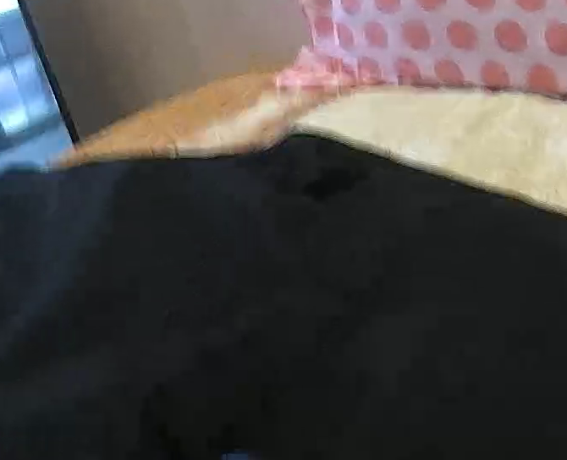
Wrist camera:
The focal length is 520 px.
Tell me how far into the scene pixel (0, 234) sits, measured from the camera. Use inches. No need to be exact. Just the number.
11
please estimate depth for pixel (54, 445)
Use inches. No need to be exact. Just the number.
6
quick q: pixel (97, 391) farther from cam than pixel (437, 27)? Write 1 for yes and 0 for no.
0
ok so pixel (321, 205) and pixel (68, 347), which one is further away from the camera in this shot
pixel (321, 205)
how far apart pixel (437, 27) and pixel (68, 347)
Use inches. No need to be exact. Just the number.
16
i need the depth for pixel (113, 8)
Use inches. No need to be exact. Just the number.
33
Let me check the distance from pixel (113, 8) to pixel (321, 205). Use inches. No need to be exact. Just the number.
30
